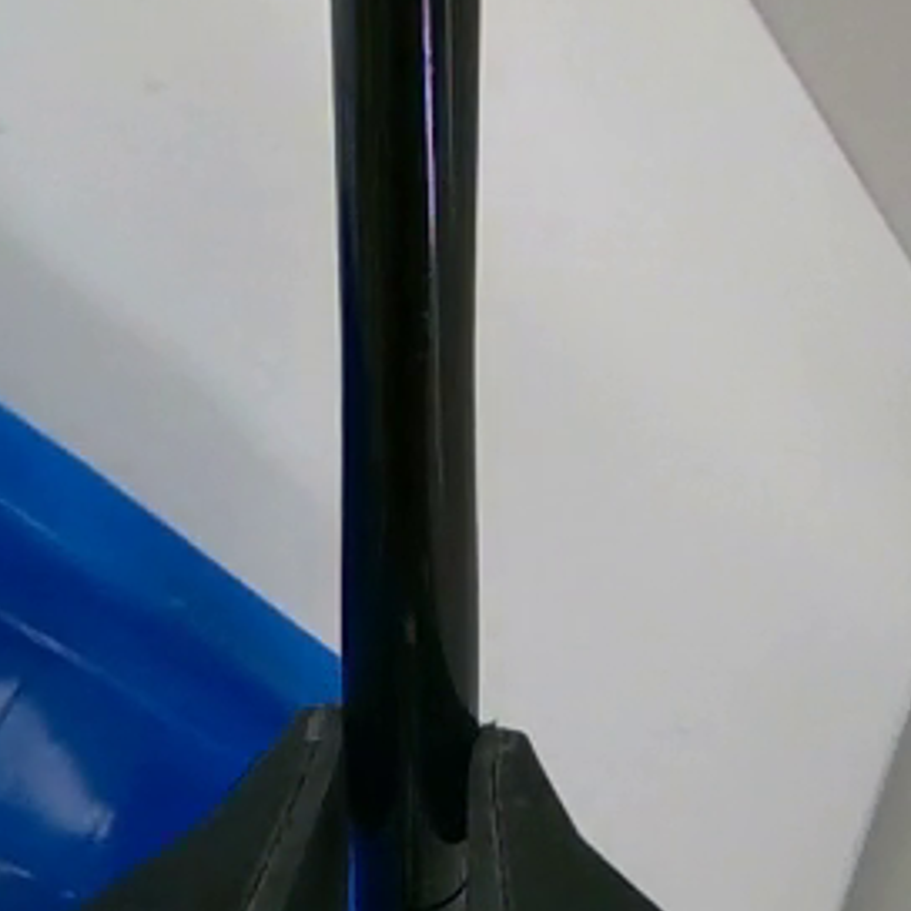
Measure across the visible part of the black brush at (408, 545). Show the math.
Physical span ≈ 1.2 cm
Edges: (341, 545), (472, 546)
Span in pixels = √((472 − 341)² + (546 − 545)²) = 131 px
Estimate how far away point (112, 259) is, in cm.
26.5
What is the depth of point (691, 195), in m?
0.400
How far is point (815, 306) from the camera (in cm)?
46.1
